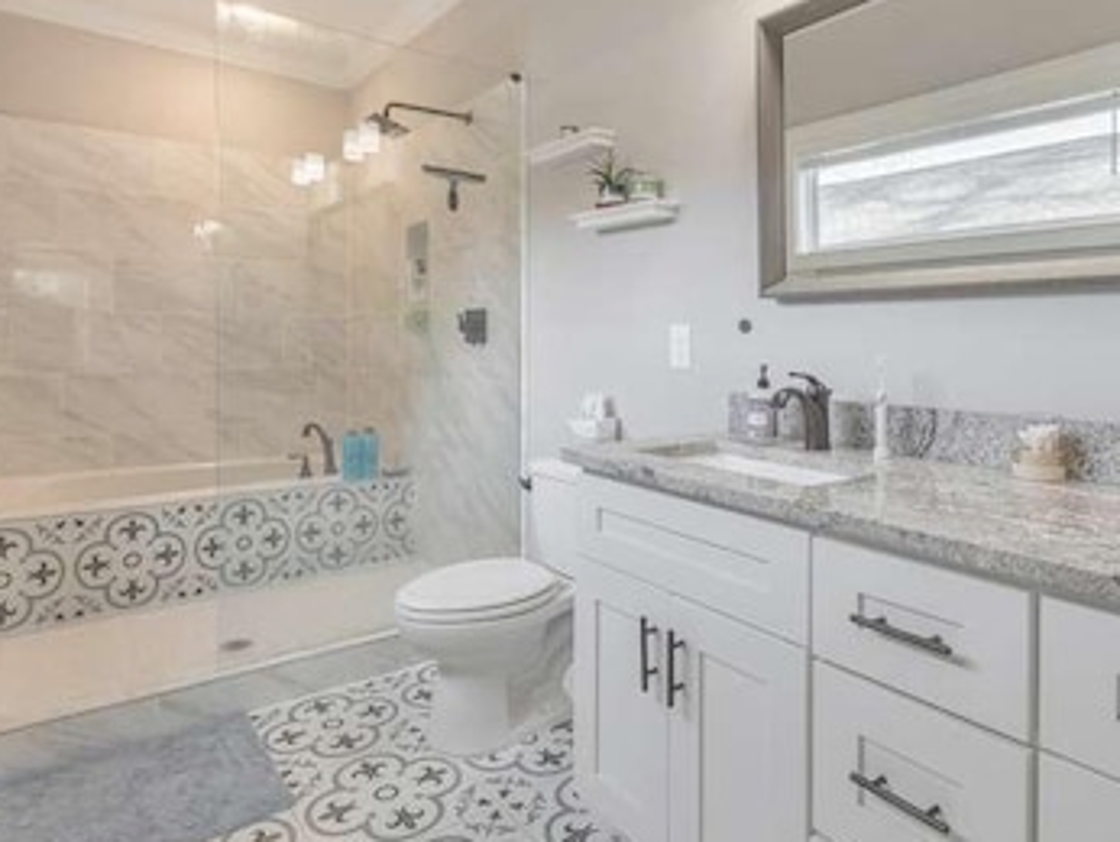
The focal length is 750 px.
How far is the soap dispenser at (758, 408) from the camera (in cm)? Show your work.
Opposite edges: (759, 365), (758, 443)
Actual size ≈ 18.9 cm
Apparent size = √((759 - 758)² + (443 - 365)²) = 78 px
Distance = focal length · actual size / apparent size = 750 · 18.9 / 78 = 181.7 cm
